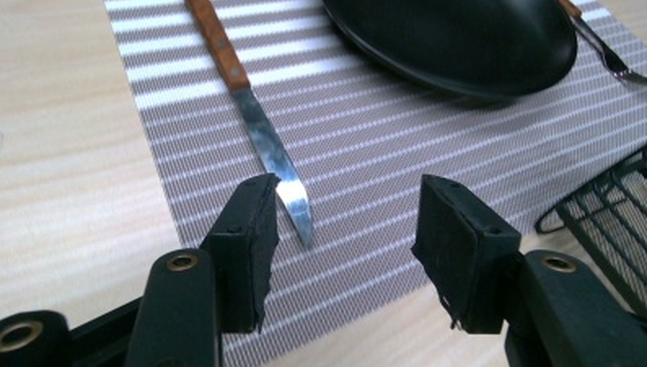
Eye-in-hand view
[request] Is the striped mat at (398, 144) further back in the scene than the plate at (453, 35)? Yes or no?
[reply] No.
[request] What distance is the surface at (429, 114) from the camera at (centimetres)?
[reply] 24.2
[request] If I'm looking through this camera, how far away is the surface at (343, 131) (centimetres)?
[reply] 22.1
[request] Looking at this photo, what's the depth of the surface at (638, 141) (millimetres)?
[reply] 270
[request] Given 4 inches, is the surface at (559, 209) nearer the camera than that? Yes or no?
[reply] No.
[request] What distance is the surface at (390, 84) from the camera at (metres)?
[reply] 0.250
